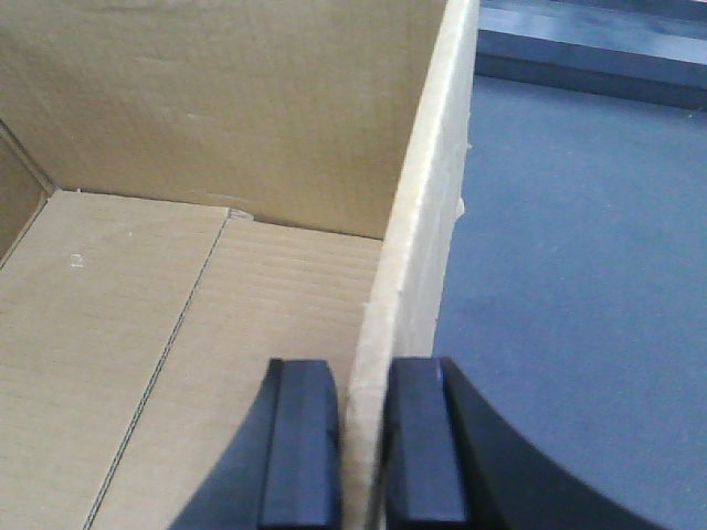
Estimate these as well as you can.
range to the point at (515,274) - 58.5 centimeters
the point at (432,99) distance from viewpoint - 13.1 centimeters
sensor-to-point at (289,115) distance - 28.3 centimeters
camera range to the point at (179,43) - 26.3 centimeters
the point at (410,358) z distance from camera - 10.2 centimeters
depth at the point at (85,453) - 29.1 centimeters
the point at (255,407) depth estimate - 9.3 centimeters
